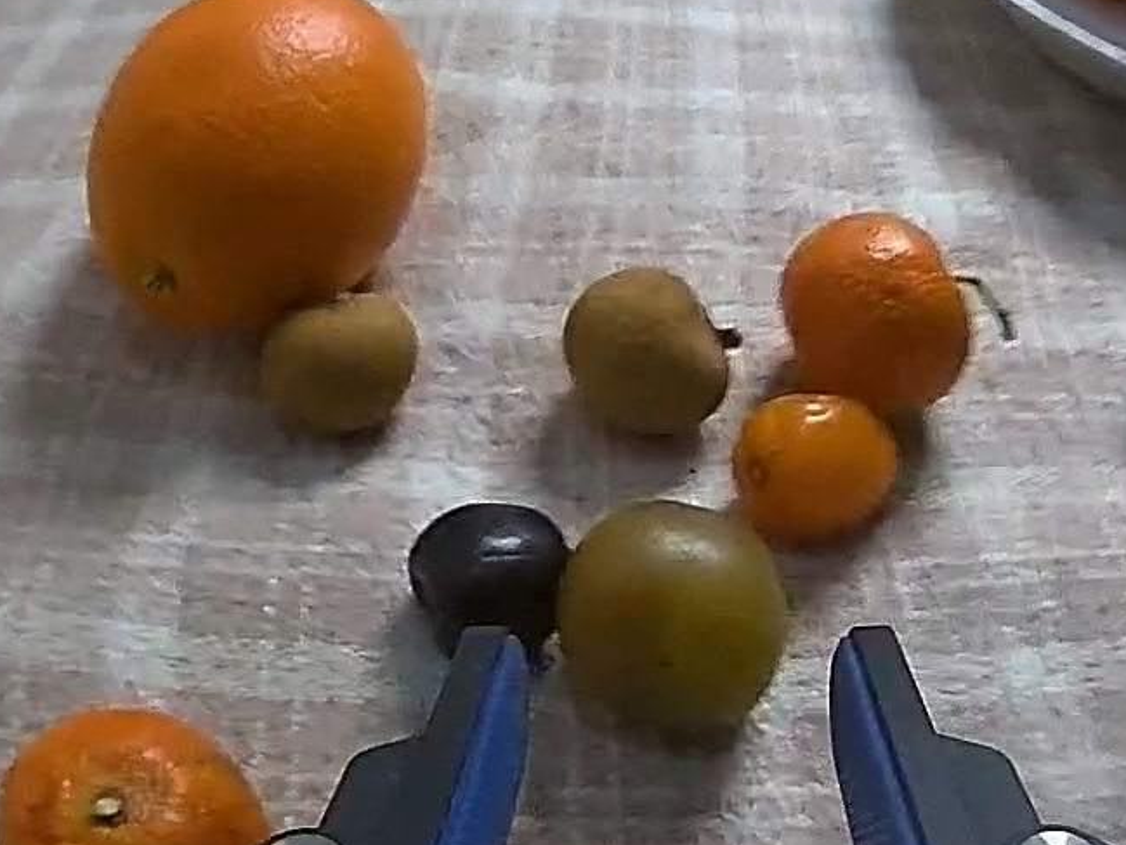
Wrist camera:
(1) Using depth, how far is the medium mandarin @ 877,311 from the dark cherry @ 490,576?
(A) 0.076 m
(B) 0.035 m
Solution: (A)
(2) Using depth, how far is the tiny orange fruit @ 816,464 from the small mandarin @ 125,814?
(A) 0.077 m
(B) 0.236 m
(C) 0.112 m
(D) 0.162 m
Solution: (C)
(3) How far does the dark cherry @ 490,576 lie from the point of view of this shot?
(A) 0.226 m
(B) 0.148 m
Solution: (B)
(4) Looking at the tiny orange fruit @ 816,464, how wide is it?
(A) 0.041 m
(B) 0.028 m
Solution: (B)
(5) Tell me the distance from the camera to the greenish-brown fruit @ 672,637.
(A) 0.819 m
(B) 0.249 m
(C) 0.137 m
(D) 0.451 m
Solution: (C)
